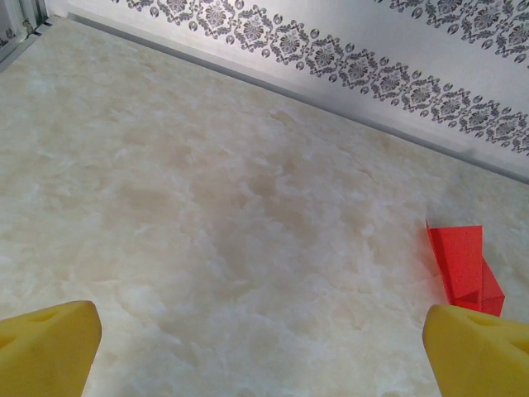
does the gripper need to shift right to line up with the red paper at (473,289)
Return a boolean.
true
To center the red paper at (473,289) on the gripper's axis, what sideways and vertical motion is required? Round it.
right by 0.26 m and down by 0.20 m
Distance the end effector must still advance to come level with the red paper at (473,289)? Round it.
0.24 m
